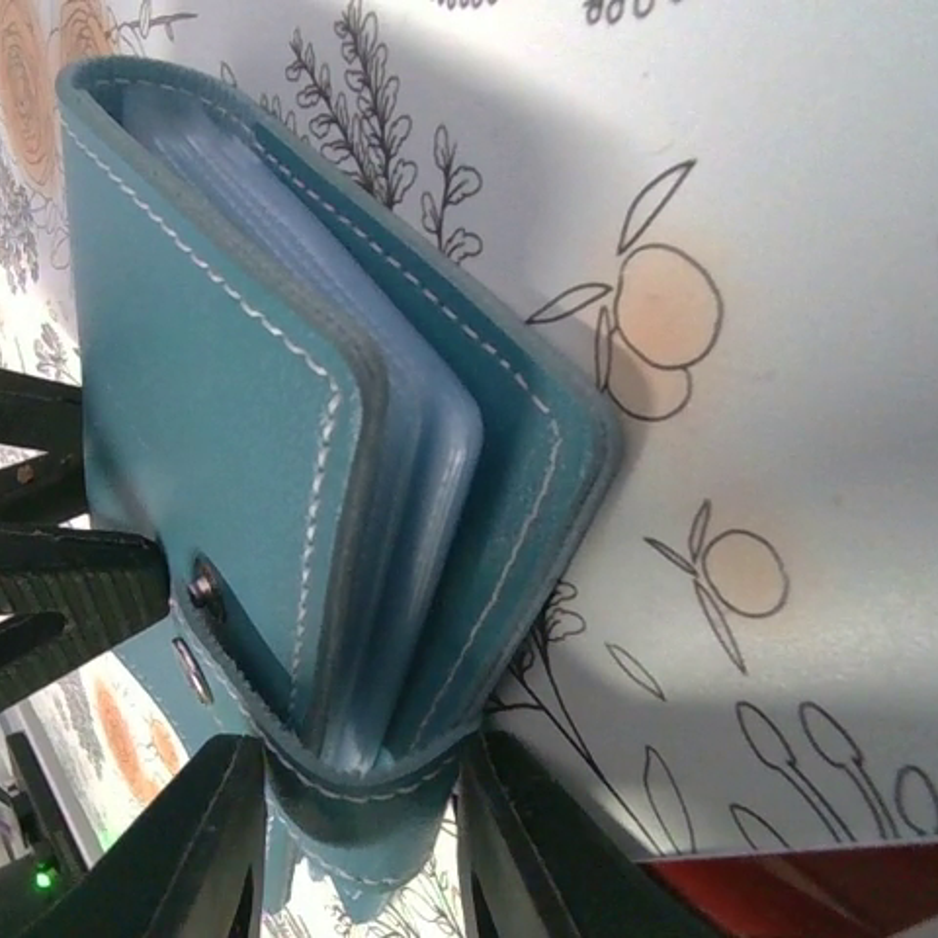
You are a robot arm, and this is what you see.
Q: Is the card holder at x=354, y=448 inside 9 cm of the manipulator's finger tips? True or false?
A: true
